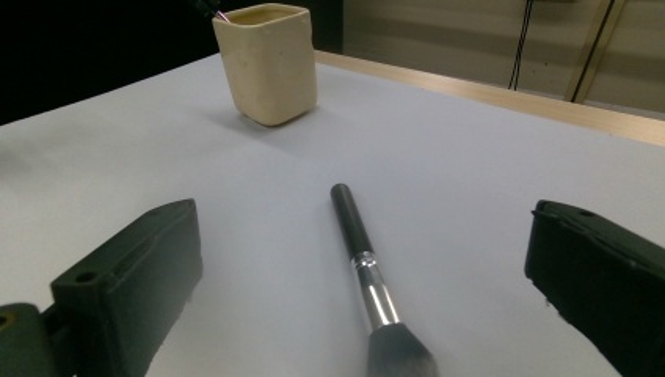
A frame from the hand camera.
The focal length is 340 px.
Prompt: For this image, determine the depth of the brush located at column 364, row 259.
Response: about 20.9cm

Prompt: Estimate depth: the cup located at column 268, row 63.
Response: about 33.6cm

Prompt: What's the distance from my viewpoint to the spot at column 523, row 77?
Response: about 131.6cm

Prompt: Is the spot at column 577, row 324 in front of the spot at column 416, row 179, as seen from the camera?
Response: yes

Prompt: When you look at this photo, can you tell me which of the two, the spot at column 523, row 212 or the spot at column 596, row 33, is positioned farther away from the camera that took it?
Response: the spot at column 596, row 33

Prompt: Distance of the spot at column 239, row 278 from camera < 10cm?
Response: no

